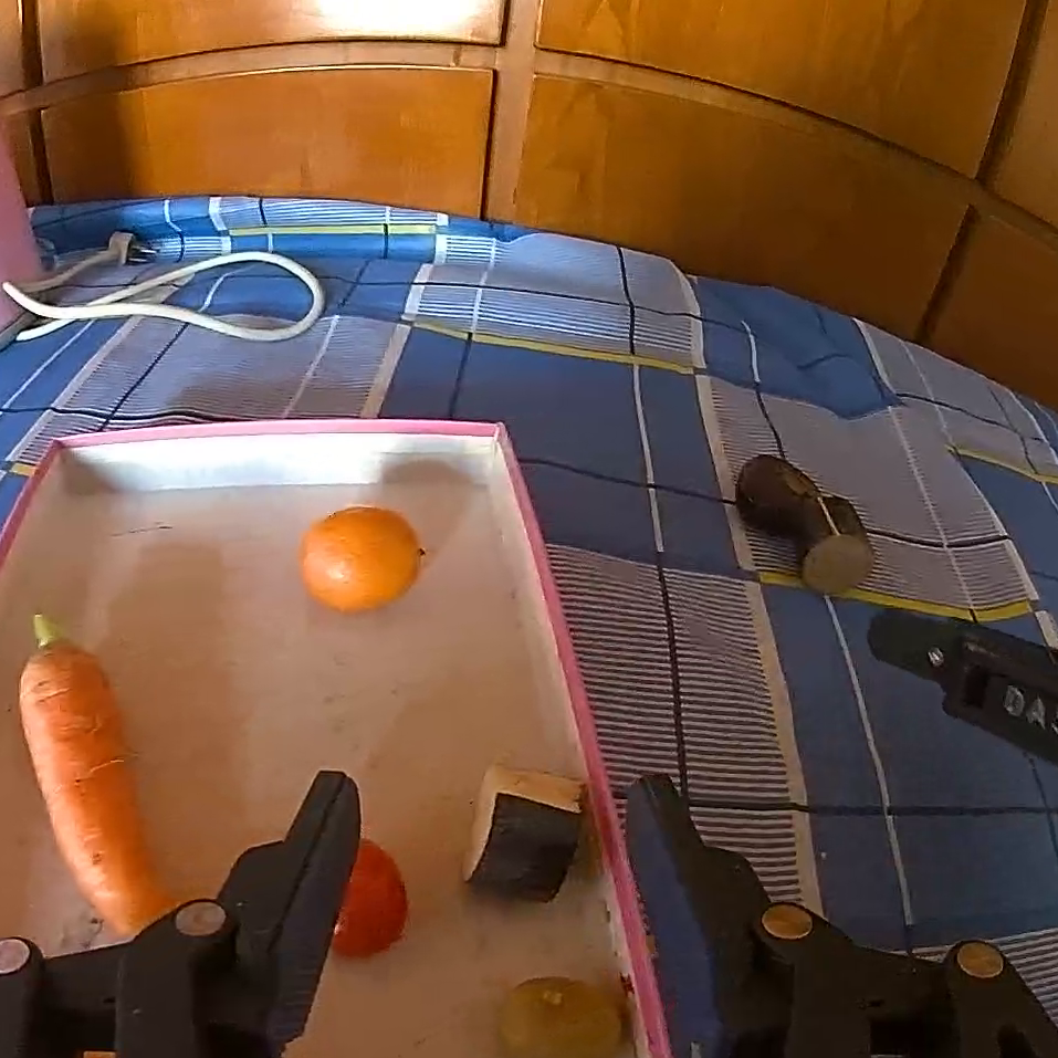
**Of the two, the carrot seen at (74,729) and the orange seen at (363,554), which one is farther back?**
The orange.

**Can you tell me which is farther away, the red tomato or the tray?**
The tray.

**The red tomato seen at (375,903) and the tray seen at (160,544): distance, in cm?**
Roughly 16.1 centimetres.

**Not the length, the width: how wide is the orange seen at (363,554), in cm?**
Roughly 3.9 centimetres.

